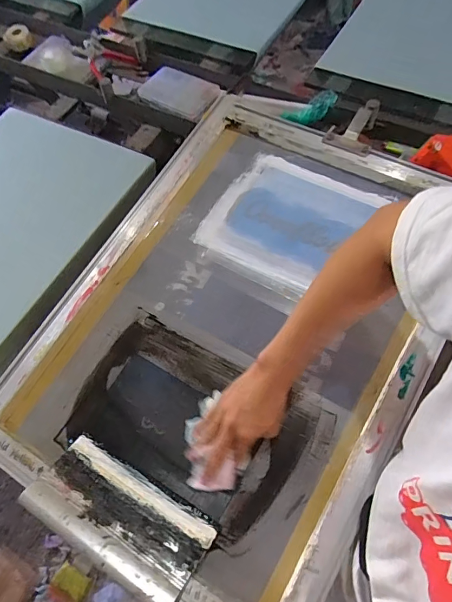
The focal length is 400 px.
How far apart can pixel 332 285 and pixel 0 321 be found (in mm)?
593

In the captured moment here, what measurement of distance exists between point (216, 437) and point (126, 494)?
14.0cm

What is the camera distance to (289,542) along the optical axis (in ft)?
1.640

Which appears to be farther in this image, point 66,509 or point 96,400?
point 96,400

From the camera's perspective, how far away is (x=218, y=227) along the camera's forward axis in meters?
0.697

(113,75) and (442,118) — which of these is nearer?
(442,118)

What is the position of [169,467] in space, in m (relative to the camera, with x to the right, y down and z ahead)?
(-0.078, 0.232, 0.543)

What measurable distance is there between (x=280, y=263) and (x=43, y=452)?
0.460m

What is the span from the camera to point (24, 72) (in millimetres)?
1009

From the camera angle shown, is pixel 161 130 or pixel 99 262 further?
pixel 161 130

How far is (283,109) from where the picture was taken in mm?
860

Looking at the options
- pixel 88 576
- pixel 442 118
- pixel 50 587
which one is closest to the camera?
pixel 88 576

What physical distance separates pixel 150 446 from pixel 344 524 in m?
0.273

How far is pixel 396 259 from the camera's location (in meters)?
0.404

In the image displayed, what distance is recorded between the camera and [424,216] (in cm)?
36.5

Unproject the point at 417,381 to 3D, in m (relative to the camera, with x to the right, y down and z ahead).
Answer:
(0.256, 0.108, 0.539)

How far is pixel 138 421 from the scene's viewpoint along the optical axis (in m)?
0.580

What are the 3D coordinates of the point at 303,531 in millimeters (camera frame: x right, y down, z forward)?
(99, 293, 495)

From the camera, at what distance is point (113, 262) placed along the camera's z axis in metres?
0.674

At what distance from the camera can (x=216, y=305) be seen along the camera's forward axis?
25.60 inches

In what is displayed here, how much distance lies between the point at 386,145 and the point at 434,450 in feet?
2.215

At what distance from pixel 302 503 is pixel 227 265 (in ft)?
1.219

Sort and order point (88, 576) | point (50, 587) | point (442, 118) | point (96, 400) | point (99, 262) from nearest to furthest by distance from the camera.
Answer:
1. point (88, 576)
2. point (96, 400)
3. point (99, 262)
4. point (442, 118)
5. point (50, 587)
